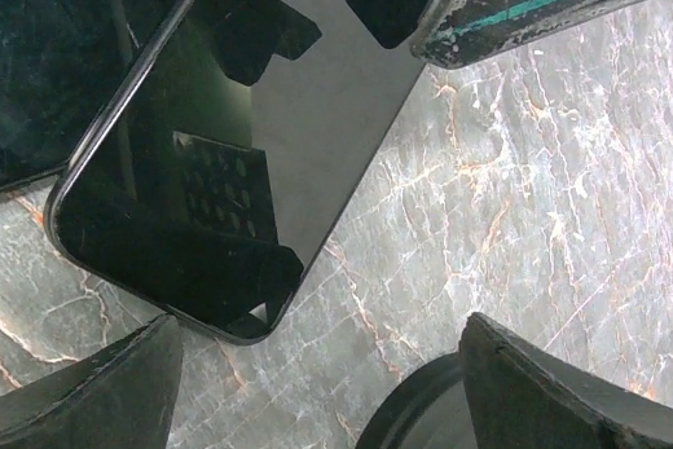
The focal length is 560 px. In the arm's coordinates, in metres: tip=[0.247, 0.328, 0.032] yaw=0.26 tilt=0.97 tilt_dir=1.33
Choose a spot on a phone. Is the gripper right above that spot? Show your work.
Phone: at (203, 190)
Where the gripper would land: (284, 313)
Error right in the picture ≈ -0.026 m
Error up in the picture ≈ 0.035 m
Picture right, in the arm's axes = (cos(yaw), sin(yaw)) = (cos(0.26), sin(0.26)) = (0.966, 0.257)
Picture up, in the arm's axes = (-sin(yaw), cos(yaw)) = (-0.257, 0.966)
Move = error right × picture right + error up × picture up = -0.026 × (0.966, 0.257) + 0.035 × (-0.257, 0.966) = (-0.034, 0.027) m
Goal = tip + move = (0.247, 0.328) + (-0.034, 0.027) = (0.213, 0.355) m
Distance to move = √((-0.034)² + 0.027²) = 0.043 m
Lined up (within 0.02 m)? 0.043 ≥ 0.02, so no
